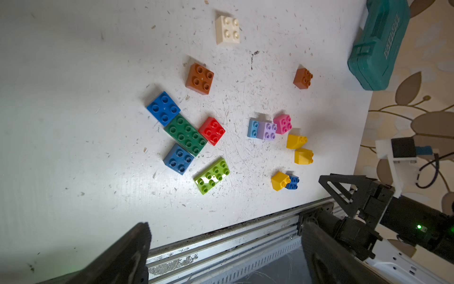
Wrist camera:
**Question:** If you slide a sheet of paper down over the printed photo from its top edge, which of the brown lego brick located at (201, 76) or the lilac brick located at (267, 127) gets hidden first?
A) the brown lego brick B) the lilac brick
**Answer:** A

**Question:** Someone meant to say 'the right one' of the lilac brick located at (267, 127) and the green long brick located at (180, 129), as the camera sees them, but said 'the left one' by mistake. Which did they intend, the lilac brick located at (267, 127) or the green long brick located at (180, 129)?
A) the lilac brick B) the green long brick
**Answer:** A

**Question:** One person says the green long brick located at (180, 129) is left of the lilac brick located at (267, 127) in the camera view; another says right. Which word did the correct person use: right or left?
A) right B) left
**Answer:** B

